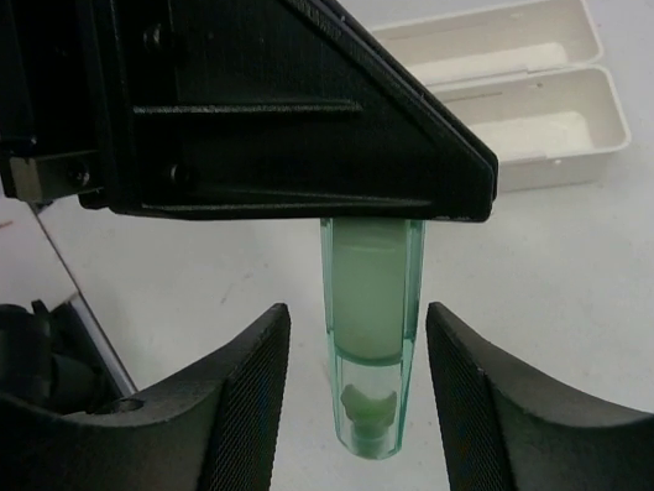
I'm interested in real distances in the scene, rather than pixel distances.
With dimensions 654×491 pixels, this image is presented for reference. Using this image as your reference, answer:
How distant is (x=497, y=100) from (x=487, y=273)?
17.4cm

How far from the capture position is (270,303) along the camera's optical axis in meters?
0.479

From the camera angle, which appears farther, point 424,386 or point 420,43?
point 420,43

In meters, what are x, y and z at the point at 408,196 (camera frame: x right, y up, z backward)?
(0.018, 0.011, -0.106)

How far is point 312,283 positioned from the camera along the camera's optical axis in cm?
47.7

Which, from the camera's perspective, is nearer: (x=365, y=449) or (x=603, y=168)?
(x=365, y=449)

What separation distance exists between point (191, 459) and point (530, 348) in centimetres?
38.9

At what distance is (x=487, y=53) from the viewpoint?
1.760ft

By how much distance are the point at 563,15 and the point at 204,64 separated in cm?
51.2

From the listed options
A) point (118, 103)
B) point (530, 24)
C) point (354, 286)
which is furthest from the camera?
point (530, 24)

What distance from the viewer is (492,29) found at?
508 millimetres

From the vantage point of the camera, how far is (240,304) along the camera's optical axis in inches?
19.19

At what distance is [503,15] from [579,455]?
21.44 inches

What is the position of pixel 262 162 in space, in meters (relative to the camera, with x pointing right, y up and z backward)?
(-0.014, 0.019, -0.111)

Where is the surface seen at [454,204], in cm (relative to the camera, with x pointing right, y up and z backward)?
(2.8, 0.9, -10.4)

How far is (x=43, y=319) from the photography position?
416mm

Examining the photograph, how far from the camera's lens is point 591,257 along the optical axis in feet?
1.373

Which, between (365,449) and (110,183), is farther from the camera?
(365,449)

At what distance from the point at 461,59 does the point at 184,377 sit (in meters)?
0.538

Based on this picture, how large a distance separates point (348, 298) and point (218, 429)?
0.175 feet

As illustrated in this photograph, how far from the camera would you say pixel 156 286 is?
52.1 centimetres

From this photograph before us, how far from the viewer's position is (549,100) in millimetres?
470

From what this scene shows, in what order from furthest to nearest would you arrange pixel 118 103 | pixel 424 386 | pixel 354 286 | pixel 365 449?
pixel 424 386, pixel 365 449, pixel 354 286, pixel 118 103
